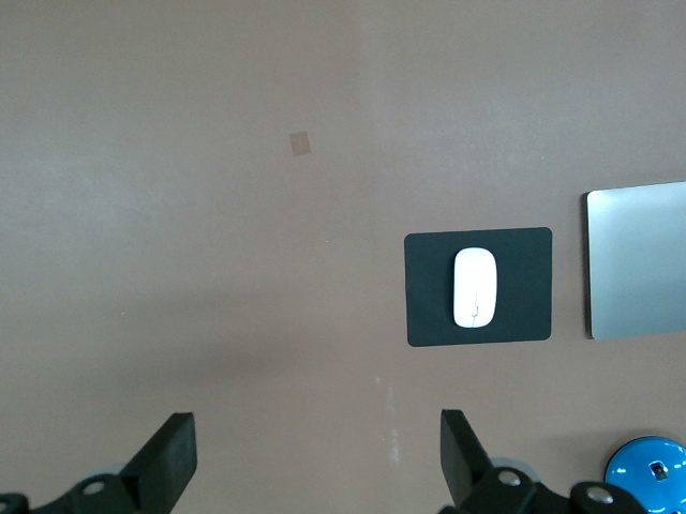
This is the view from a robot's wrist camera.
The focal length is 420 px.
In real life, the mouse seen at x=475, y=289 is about 113 millimeters long.
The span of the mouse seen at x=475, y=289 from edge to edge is 60 millimeters.
